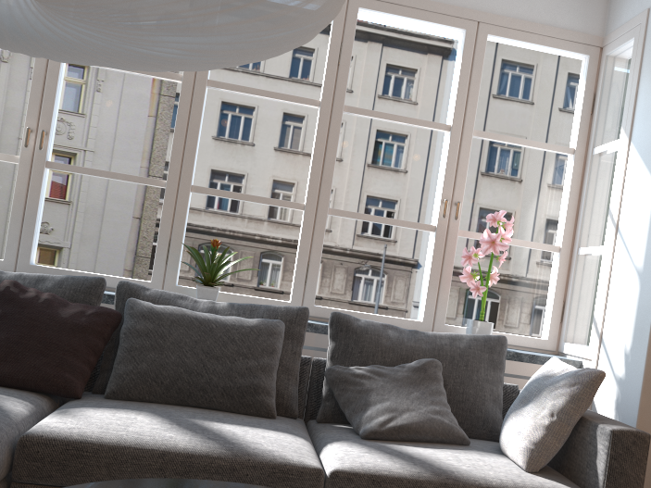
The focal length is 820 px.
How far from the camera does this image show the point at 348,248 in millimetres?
57975

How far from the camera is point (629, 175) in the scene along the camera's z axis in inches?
149

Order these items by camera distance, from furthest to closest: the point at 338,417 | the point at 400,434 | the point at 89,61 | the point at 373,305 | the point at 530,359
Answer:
1. the point at 373,305
2. the point at 530,359
3. the point at 338,417
4. the point at 400,434
5. the point at 89,61

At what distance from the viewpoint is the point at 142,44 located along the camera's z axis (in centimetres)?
186

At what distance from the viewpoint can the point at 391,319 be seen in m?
4.19

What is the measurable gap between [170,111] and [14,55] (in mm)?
11419

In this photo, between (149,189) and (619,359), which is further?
(149,189)

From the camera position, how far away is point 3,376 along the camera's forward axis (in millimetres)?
3098

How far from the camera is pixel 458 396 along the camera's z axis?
11.3 ft

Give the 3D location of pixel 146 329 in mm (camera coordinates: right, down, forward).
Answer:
(-705, 339, 3287)

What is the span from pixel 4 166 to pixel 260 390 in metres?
60.6

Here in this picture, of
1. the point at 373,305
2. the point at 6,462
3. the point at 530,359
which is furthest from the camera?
the point at 373,305

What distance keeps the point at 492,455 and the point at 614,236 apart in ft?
4.42

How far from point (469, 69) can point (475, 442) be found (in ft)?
6.48

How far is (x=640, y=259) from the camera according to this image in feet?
11.6

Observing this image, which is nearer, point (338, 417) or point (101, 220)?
point (338, 417)

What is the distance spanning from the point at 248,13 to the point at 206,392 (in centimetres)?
188

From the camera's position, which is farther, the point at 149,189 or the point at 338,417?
the point at 149,189

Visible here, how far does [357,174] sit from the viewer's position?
58.3 metres

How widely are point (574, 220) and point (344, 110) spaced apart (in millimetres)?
1354

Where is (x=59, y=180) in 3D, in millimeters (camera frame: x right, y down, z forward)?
(-18617, -4440, 59334)

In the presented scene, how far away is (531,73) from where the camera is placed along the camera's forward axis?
53670mm

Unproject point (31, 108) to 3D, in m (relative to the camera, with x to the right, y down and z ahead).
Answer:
(-1.40, -0.64, 4.06)
